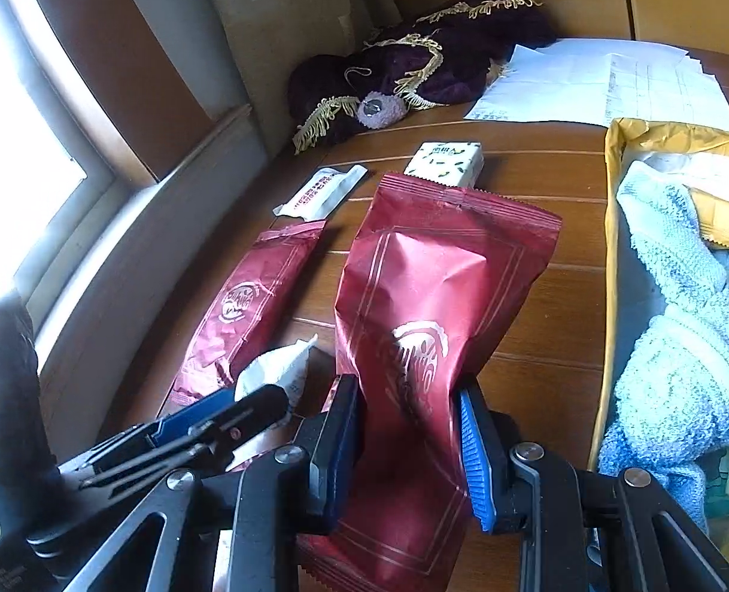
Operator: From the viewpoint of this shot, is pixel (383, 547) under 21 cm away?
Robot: yes
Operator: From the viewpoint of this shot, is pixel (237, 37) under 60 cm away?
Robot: yes
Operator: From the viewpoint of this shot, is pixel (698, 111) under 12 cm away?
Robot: no
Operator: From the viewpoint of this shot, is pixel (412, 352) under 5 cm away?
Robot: no
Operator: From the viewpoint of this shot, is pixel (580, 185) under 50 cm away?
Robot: yes
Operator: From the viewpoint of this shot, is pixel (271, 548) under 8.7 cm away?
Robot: yes
